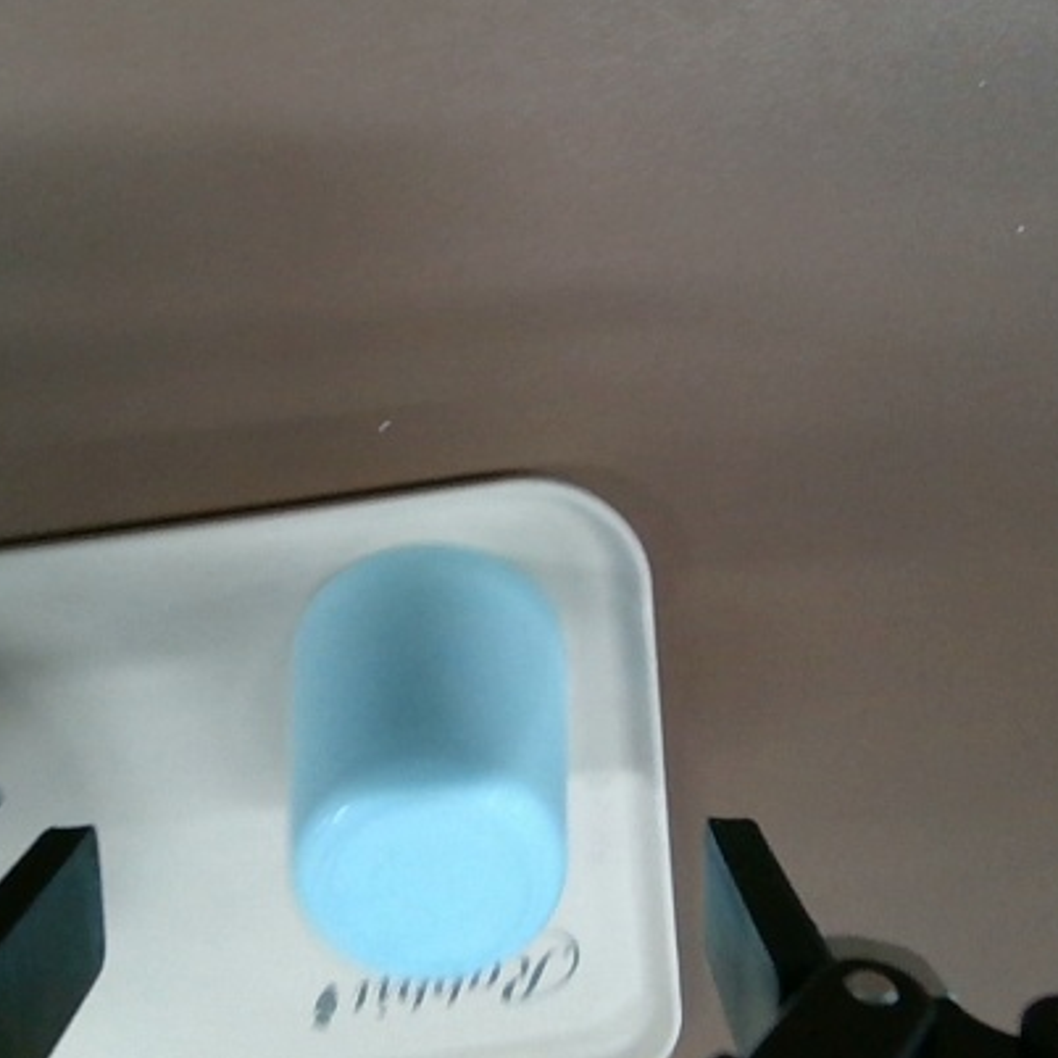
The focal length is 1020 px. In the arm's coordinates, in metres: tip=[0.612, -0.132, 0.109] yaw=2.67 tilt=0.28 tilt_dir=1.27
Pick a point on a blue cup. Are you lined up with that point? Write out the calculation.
Blue cup: pixel (427, 777)
Where the gripper would land: (408, 719)
Error right in the picture ≈ 0.003 m
Error up in the picture ≈ -0.006 m
Picture right, in the arm's axes = (cos(yaw), sin(yaw)) = (cos(2.67), sin(2.67)) = (-0.891, 0.454)
Picture up, in the arm's axes = (-sin(yaw), cos(yaw)) = (-0.454, -0.891)
Move = error right × picture right + error up × picture up = 0.003 × (-0.891, 0.454) + (-0.006) × (-0.454, -0.891) = (0.000, 0.007) m
Target = tip + move = (0.612, -0.132) + (0.000, 0.007) = (0.612, -0.125) m
Distance to move = √(0.000² + 0.007²) = 0.007 m
Lined up (within 0.02 m)? 0.007 < 0.02, so yes
